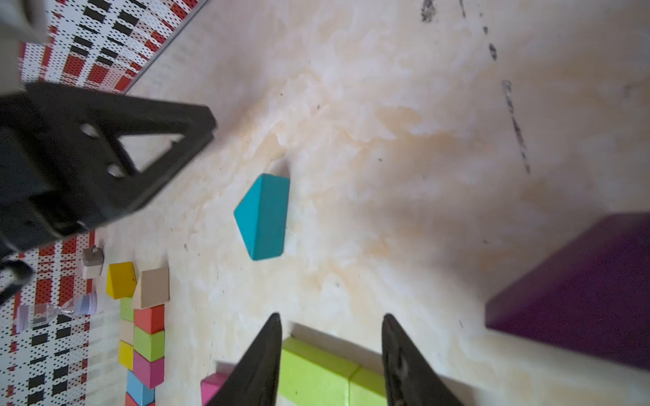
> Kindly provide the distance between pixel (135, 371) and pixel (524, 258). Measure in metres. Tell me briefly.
I'd say 0.441 metres.
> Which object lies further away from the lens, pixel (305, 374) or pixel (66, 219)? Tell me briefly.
That would be pixel (305, 374).
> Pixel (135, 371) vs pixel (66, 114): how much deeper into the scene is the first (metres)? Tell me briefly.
0.193 metres.
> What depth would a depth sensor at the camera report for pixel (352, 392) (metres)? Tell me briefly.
It's 0.126 metres away.
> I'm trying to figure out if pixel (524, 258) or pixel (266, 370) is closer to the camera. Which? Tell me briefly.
Pixel (266, 370) is closer to the camera.
